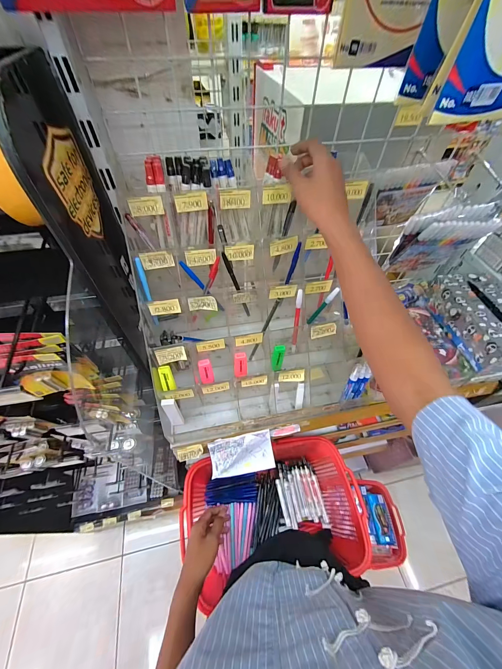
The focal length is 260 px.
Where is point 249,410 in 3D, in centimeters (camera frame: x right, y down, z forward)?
(-0.4, 17.7, 60.1)

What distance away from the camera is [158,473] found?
3.925 feet

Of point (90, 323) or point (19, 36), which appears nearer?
point (19, 36)

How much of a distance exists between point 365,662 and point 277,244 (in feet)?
1.605

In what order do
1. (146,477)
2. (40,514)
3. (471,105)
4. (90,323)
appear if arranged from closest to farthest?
(471,105)
(90,323)
(40,514)
(146,477)

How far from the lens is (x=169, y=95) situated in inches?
15.88

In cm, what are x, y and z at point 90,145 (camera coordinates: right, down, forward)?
(-22.7, -26.7, 36.6)

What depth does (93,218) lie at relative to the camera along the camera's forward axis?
1.305ft

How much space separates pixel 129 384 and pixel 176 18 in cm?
64.3

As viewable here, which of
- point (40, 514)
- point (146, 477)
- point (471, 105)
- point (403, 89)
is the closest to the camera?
point (471, 105)

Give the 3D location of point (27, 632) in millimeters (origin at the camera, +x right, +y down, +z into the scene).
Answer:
(-974, 1296, 1128)

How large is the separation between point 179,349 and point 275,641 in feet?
1.260

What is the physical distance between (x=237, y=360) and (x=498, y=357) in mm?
503

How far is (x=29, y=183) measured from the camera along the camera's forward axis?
0.854 ft

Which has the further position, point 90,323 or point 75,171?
point 90,323

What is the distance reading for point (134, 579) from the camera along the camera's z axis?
121.1 centimetres

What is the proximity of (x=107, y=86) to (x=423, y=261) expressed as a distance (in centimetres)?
60.2

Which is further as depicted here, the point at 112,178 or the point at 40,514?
the point at 40,514

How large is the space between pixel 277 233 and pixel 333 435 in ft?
1.905

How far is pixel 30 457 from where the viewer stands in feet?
1.866

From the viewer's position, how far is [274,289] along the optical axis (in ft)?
1.546

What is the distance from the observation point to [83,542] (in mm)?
1301

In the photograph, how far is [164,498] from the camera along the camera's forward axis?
46.29 inches
